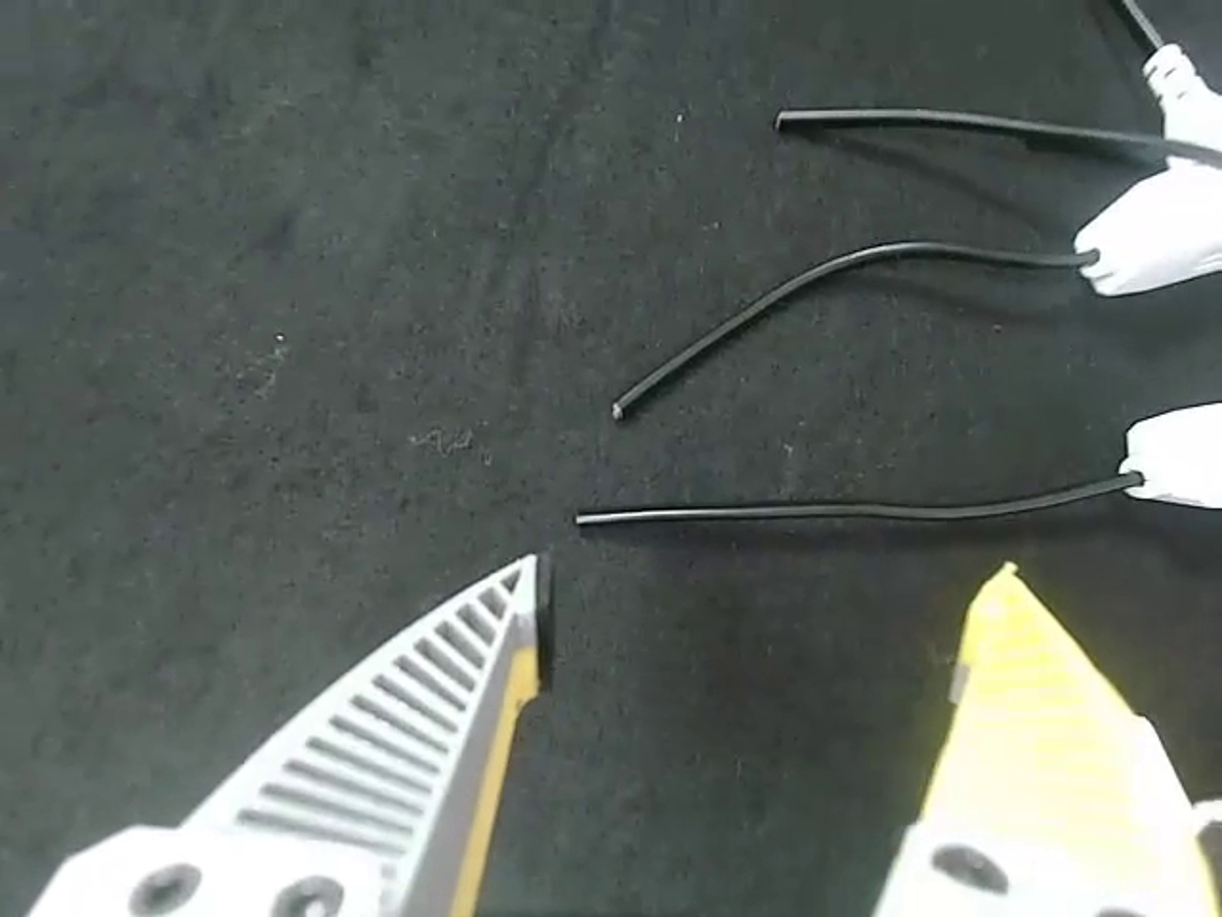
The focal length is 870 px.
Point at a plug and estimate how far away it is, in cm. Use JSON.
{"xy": [1173, 447], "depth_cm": 19.5}
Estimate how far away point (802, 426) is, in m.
0.205
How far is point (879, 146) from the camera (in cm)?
22.7
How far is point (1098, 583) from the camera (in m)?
0.204
